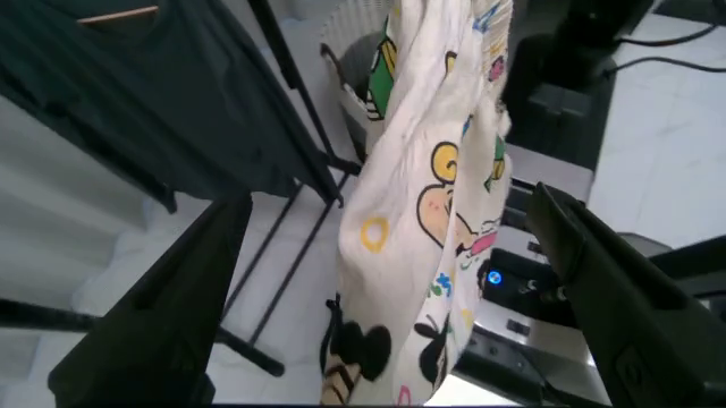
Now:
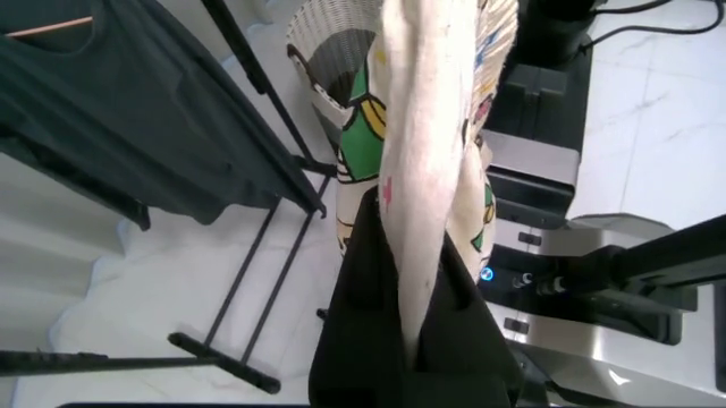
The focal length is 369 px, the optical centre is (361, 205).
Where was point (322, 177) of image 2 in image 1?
[342, 173]
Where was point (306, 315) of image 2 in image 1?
[315, 305]
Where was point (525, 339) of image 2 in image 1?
[525, 341]
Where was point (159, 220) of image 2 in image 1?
[184, 205]
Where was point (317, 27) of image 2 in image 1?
[349, 28]
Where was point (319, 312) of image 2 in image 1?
[328, 302]
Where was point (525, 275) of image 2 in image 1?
[531, 282]
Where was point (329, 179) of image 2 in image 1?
[348, 174]
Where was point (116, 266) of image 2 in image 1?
[138, 240]
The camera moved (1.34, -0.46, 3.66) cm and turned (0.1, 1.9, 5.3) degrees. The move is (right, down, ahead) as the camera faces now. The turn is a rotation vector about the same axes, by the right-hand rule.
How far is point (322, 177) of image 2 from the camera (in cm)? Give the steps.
Same point in image 1: (342, 173)
Lens distortion: small
Corrected for the turn = (342, 173) rotated by (-0.1, -1.9, -5.3) degrees = (327, 176)
Shift in x = 327 − 322 = 5 px, too small to triangulate
Depth by eye ≈ 135.0 cm
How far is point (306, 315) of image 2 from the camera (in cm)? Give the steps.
Same point in image 1: (315, 305)
Lens distortion: small
Corrected for the turn = (315, 305) rotated by (-0.1, -1.9, -5.3) degrees = (312, 311)
Shift in x = 312 − 306 = 6 px, too small to triangulate
Depth by eye ≈ 116.8 cm
